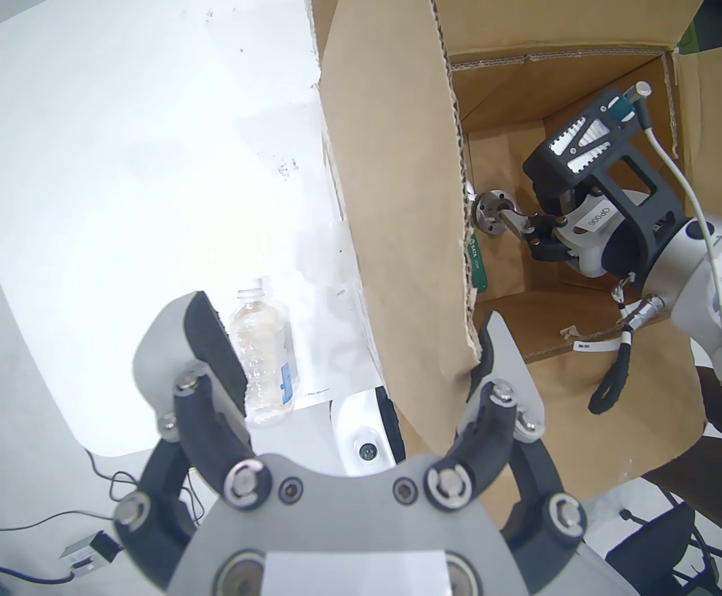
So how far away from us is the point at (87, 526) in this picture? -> 39.8in
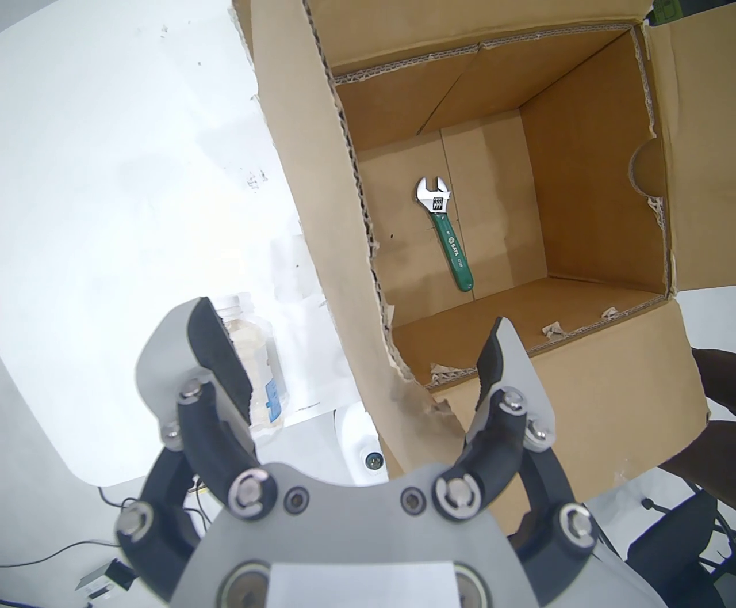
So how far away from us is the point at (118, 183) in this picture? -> 12.0in
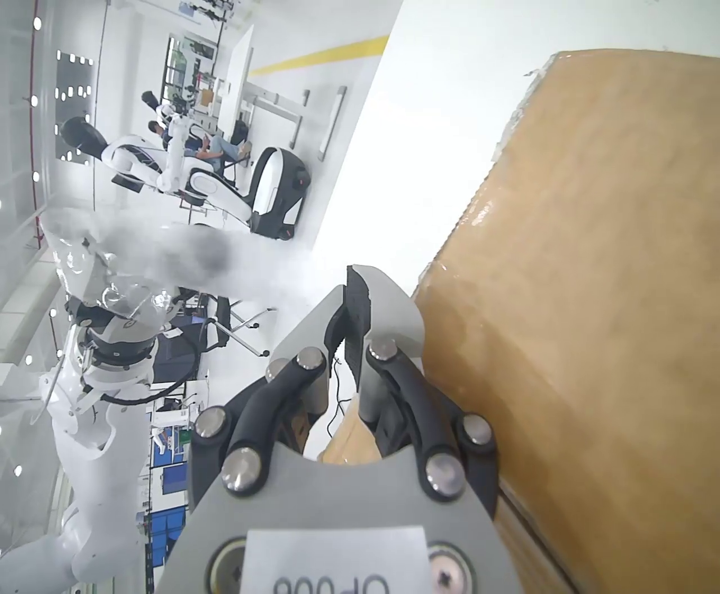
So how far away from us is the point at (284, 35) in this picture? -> 113.8in
